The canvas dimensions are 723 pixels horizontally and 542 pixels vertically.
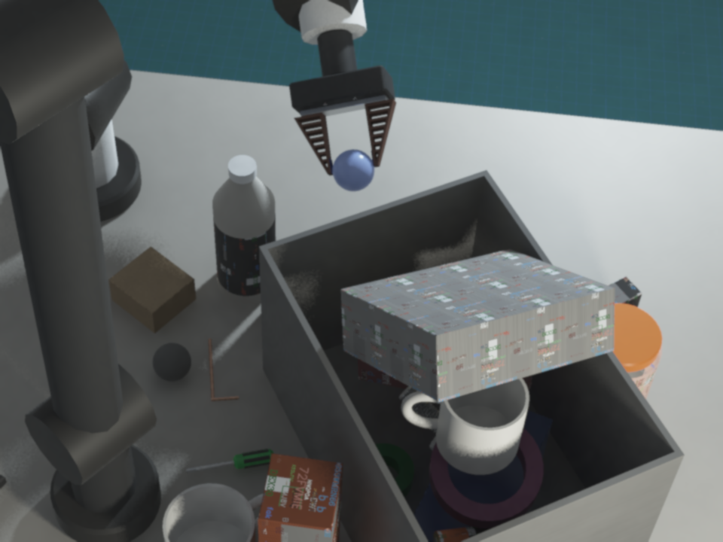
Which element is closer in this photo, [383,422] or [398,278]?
[398,278]

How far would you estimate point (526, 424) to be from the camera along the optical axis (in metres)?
1.490

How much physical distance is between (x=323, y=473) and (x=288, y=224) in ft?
1.589

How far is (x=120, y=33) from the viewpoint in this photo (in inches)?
126.91

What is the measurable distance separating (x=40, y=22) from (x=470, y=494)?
70.0 centimetres

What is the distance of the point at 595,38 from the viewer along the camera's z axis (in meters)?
3.272

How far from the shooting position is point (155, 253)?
5.456ft

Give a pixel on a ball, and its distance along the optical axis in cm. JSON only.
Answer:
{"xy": [172, 362], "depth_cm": 157.2}

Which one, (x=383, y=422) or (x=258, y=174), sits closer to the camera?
(x=383, y=422)

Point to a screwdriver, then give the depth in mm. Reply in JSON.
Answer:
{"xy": [241, 461], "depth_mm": 1527}

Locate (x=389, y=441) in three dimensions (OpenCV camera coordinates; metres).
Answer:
(0.031, 0.185, 1.562)

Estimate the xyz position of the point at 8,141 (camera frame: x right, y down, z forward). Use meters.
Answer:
(-0.240, -0.088, 0.978)

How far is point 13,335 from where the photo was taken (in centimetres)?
163.3

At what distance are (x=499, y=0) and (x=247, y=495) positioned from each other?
6.767ft

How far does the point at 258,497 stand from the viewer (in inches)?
56.73

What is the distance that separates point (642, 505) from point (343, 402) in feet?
0.985

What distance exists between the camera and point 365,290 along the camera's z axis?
4.494ft

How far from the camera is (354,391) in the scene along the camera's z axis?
1601 millimetres

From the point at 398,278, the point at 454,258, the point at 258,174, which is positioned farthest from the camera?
the point at 258,174
